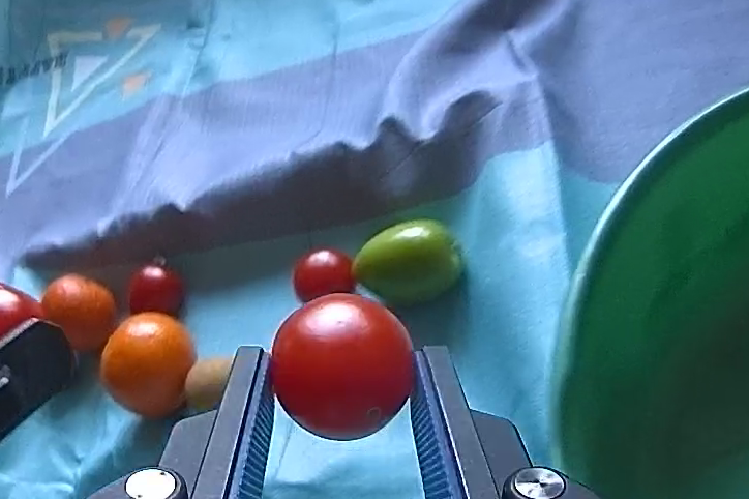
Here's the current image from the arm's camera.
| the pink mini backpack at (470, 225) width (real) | not in view |
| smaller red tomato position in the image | (343, 367) |
